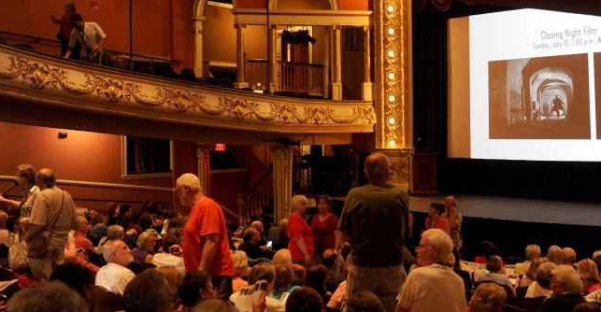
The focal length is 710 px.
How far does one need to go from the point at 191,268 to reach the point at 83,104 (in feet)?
24.6

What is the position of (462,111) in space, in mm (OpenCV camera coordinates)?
(3817, -1052, 16598)

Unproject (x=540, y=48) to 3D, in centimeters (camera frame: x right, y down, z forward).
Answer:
(490, -221, 1426)

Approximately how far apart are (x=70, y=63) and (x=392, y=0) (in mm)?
7926

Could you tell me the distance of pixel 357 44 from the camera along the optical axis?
17.6 m

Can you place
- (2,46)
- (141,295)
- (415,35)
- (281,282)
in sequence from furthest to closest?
(415,35) > (2,46) > (281,282) > (141,295)

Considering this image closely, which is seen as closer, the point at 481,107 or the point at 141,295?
the point at 141,295

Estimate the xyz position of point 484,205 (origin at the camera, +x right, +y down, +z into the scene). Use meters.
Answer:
(3.69, 0.98, 14.02)

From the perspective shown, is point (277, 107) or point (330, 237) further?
point (277, 107)

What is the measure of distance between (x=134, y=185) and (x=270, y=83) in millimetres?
3852

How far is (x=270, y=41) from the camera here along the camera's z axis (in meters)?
17.2

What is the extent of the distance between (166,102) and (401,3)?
21.1 ft

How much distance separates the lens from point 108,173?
16.0 metres

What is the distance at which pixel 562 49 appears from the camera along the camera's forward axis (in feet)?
45.7

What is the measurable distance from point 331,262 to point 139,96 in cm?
719

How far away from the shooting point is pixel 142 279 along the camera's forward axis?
9.84 ft

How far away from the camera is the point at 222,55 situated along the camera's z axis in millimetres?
18549

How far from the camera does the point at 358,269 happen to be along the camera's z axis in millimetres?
4334

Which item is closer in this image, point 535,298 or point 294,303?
point 294,303

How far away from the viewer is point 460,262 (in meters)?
8.45

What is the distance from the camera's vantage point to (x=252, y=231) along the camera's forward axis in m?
8.10

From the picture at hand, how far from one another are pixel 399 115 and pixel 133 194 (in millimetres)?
6367

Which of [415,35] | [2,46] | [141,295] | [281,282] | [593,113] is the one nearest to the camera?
[141,295]
